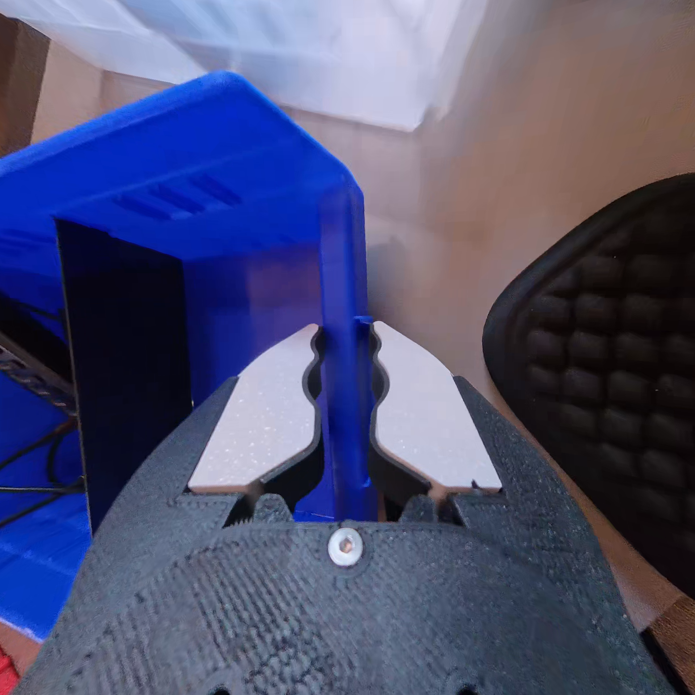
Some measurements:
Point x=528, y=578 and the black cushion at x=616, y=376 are 11.7 cm apart.
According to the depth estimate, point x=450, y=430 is 7.6 cm from the camera.
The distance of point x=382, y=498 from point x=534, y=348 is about 11.6 cm.
